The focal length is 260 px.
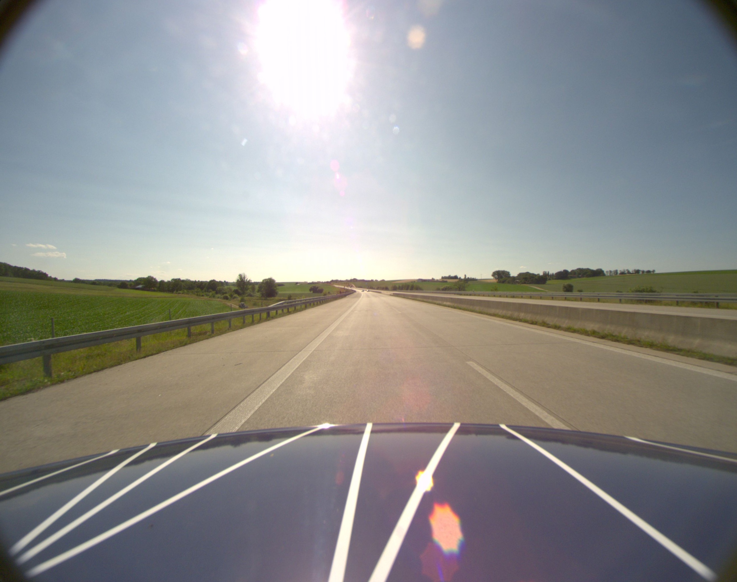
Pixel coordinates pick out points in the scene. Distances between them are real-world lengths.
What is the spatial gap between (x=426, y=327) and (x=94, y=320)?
7618cm

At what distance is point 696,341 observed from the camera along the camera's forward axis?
5.37m

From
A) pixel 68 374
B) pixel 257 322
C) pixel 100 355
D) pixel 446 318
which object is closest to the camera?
pixel 68 374

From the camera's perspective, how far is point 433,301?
27264 millimetres

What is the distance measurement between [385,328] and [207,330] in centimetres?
816

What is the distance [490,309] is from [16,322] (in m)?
78.4

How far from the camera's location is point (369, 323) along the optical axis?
42.5 feet

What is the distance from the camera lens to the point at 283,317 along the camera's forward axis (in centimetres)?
1725

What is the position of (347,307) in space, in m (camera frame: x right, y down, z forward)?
(-2.20, 1.33, 25.45)

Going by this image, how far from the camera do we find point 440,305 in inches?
931

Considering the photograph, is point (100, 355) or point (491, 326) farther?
point (491, 326)

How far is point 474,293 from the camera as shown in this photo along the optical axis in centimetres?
5175

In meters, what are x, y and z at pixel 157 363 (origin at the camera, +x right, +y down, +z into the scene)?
(-5.37, 1.77, 6.55)

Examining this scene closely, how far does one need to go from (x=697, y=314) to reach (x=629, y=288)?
5965 centimetres

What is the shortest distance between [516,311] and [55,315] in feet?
331

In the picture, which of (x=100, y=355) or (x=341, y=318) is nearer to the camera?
(x=100, y=355)

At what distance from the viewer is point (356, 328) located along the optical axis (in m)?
11.4

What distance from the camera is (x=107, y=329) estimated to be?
45399mm

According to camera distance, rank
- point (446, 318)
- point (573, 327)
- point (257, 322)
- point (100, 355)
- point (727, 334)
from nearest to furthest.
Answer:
point (727, 334)
point (100, 355)
point (573, 327)
point (446, 318)
point (257, 322)

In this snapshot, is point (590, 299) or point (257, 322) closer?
point (257, 322)

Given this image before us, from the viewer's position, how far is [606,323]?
24.3 feet

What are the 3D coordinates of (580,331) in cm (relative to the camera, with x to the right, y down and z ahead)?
(663, 119, 814)

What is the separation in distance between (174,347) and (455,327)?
9.97 metres
